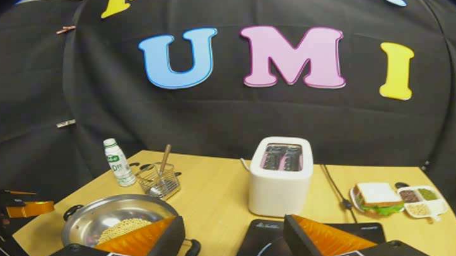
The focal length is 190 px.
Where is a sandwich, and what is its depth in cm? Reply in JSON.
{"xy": [376, 199], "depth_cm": 33.4}
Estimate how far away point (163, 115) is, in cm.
78.9
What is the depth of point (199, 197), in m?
0.48
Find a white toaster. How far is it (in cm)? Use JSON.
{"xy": [281, 166], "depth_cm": 37.7}
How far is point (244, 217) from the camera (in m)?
0.40
